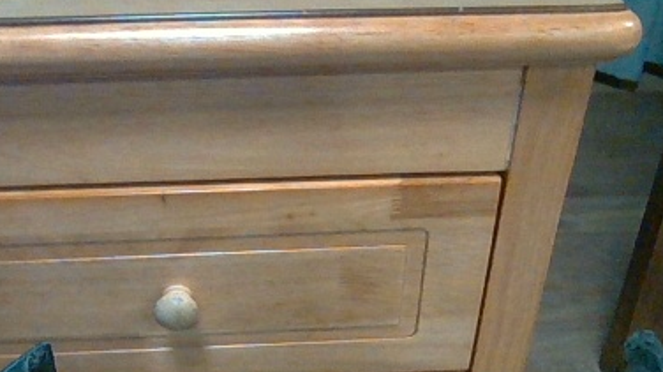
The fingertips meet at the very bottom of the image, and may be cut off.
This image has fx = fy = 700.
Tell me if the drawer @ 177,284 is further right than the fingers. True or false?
false

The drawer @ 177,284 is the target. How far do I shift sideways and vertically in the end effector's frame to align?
left: 2.6 in and down: 7.0 in

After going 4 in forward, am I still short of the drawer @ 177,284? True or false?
true

